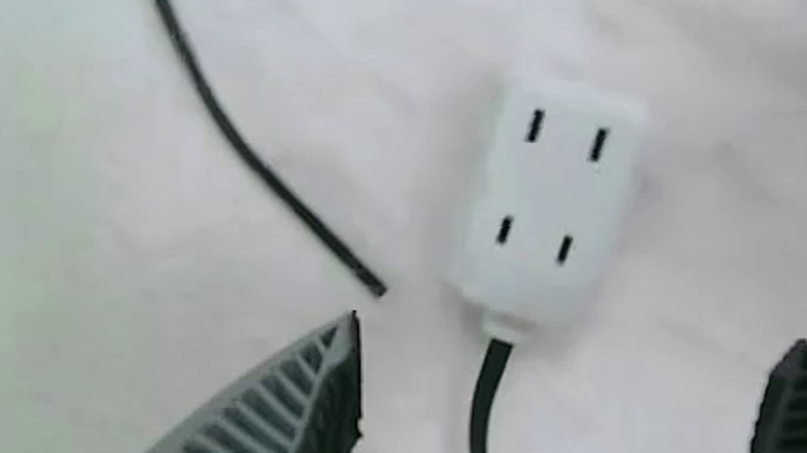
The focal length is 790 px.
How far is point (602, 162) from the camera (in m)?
0.16
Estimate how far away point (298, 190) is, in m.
0.18
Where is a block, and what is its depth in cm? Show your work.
Pixel: (549, 201)
Endpoints: (474, 188), (616, 237)
Apparent size = √((616 - 474)² + (237 - 188)²) = 150 px
Real size ≈ 3.1 cm
Distance = focal length · real size / apparent size = 790 · 3.1 / 150 = 16.3 cm
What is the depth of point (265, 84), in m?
0.17
